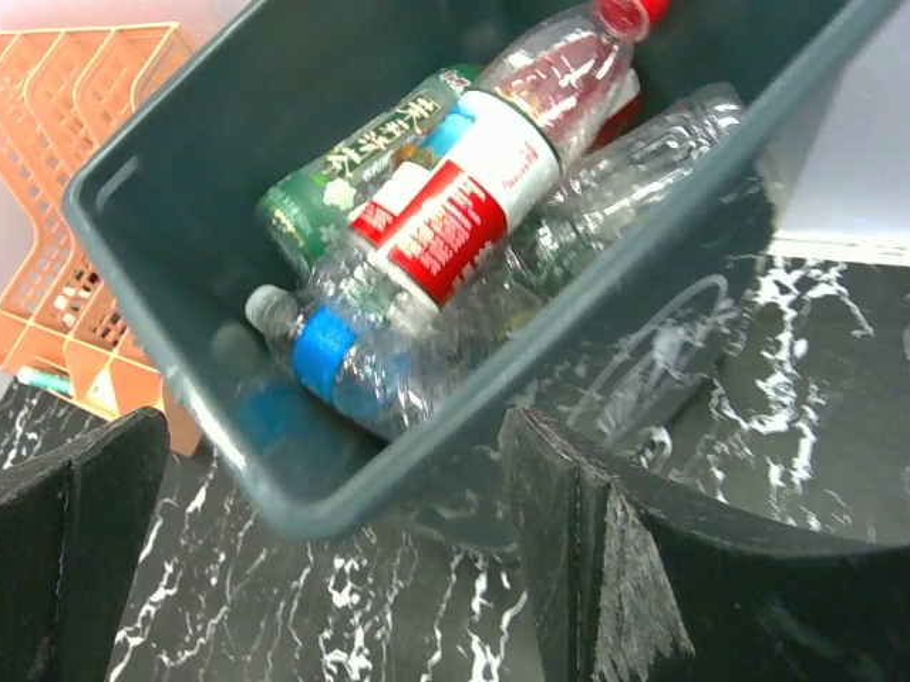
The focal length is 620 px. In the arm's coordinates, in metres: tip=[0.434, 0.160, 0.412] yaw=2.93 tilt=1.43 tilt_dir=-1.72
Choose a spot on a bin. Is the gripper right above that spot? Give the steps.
Bin: pixel (313, 63)
Where the gripper would land: (415, 487)
Error right in the image ~ -0.060 m
Error up in the image ~ 0.290 m
Image right, in the arm's axes = (cos(yaw), sin(yaw)) = (cos(2.93), sin(2.93)) = (-0.978, 0.210)
Image up, in the arm's axes = (-sin(yaw), cos(yaw)) = (-0.210, -0.978)
Move = error right * image right + error up * image up = -0.060 * (-0.978, 0.210) + 0.290 * (-0.210, -0.978) = (-0.002, -0.296) m
Target = tip + move = (0.434, 0.160) + (-0.002, -0.296) = (0.432, -0.136) m
Length of the move = sqrt((-0.002)**2 + (-0.296)**2) = 0.296 m
Lined up (within 0.02 m)? 0.296 >= 0.02, so no
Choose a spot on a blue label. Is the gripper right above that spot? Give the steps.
Blue label: pixel (326, 341)
Where the gripper would land: (415, 487)
Error right in the image ~ -0.080 m
Error up in the image ~ 0.124 m
Image right, in the arm's axes = (cos(yaw), sin(yaw)) = (cos(2.93), sin(2.93)) = (-0.978, 0.210)
Image up, in the arm's axes = (-sin(yaw), cos(yaw)) = (-0.210, -0.978)
Move = error right * image right + error up * image up = -0.080 * (-0.978, 0.210) + 0.124 * (-0.210, -0.978) = (0.052, -0.138) m
Target = tip + move = (0.434, 0.160) + (0.052, -0.138) = (0.486, 0.022) m
Length of the move = sqrt(0.052**2 + (-0.138)**2) = 0.147 m
Lined up (within 0.02 m)? 0.147 >= 0.02, so no
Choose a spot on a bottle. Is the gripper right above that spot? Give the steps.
Bottle: pixel (304, 206)
Where the gripper would land: (415, 487)
Error right in the image ~ -0.082 m
Error up in the image ~ 0.207 m
Image right, in the arm's axes = (cos(yaw), sin(yaw)) = (cos(2.93), sin(2.93)) = (-0.978, 0.210)
Image up, in the arm's axes = (-sin(yaw), cos(yaw)) = (-0.210, -0.978)
Move = error right * image right + error up * image up = -0.082 * (-0.978, 0.210) + 0.207 * (-0.210, -0.978) = (0.037, -0.220) m
Target = tip + move = (0.434, 0.160) + (0.037, -0.220) = (0.471, -0.060) m
Length of the move = sqrt(0.037**2 + (-0.220)**2) = 0.223 m
Lined up (within 0.02 m)? 0.223 >= 0.02, so no
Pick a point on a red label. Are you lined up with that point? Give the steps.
Red label: pixel (451, 223)
Where the gripper would land: (415, 487)
Error right in the image ~ 0.013 m
Error up in the image ~ 0.136 m
Image right, in the arm's axes = (cos(yaw), sin(yaw)) = (cos(2.93), sin(2.93)) = (-0.978, 0.210)
Image up, in the arm's axes = (-sin(yaw), cos(yaw)) = (-0.210, -0.978)
Move = error right * image right + error up * image up = 0.013 * (-0.978, 0.210) + 0.136 * (-0.210, -0.978) = (-0.041, -0.130) m
Target = tip + move = (0.434, 0.160) + (-0.041, -0.130) = (0.393, 0.030) m
Length of the move = sqrt((-0.041)**2 + (-0.130)**2) = 0.136 m
Lined up (within 0.02 m)? 0.136 >= 0.02, so no
